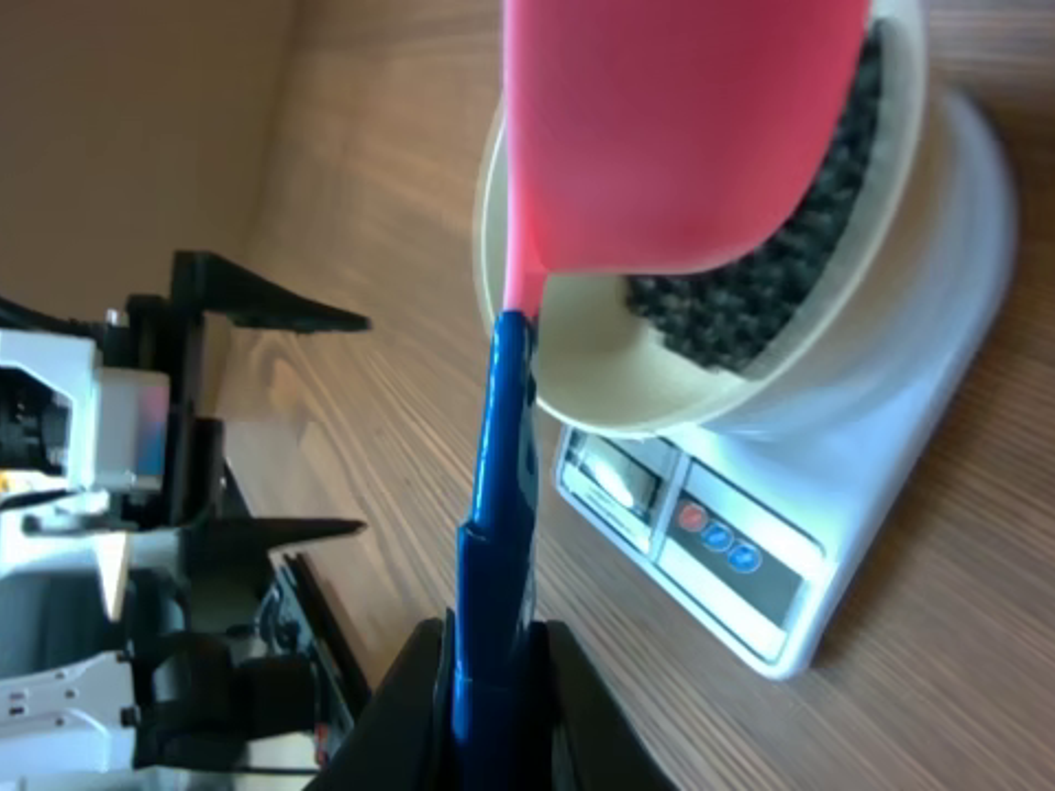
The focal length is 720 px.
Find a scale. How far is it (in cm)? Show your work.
Pixel: (743, 513)
Endpoints: (653, 577), (1012, 260)
Size in the image = sqrt((1012 - 653)^2 + (577 - 260)^2) = 479 px
Physical size ≈ 17.9 cm
Distance from the camera = focal length * physical size / size in the image = 720 * 17.9 / 479 = 26.9 cm
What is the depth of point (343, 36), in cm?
70.3
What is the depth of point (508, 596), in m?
0.07
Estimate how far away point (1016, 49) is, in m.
0.23
